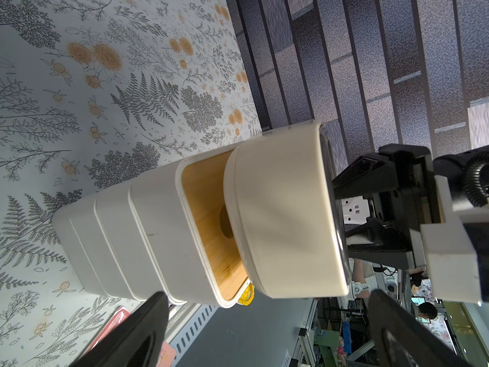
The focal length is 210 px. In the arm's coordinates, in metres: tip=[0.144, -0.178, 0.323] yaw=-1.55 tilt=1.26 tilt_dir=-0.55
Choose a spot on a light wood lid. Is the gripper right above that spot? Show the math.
Light wood lid: at (210, 223)
Spot straight below the gripper: (39, 295)
Error right in the picture ≈ 0.024 m
Error up in the picture ≈ 0.050 m
Picture right, in the arm's axes = (cos(yaw), sin(yaw)) = (cos(-1.55), sin(-1.55)) = (0.021, -1.000)
Picture up, in the arm's axes = (-sin(yaw), cos(yaw)) = (1.000, 0.021)
Move = error right × picture right + error up × picture up = 0.024 × (0.021, -1.000) + 0.050 × (1.000, 0.021) = (0.051, -0.023) m
Goal = tip + move = (0.144, -0.178) + (0.051, -0.023) = (0.195, -0.201) m
Length of the move = √(0.051² + (-0.023)²) = 0.056 m
Lined up (within 0.02 m)? 0.056 ≥ 0.02, so no
